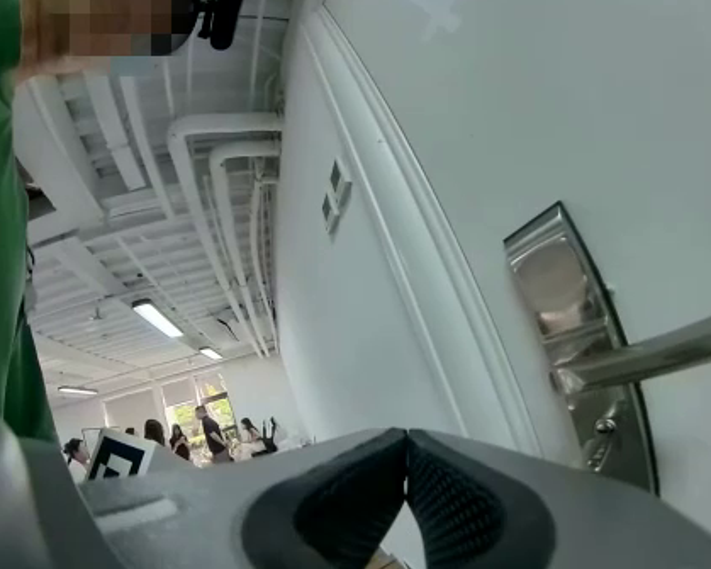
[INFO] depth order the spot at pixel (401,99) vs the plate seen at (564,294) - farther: the spot at pixel (401,99)
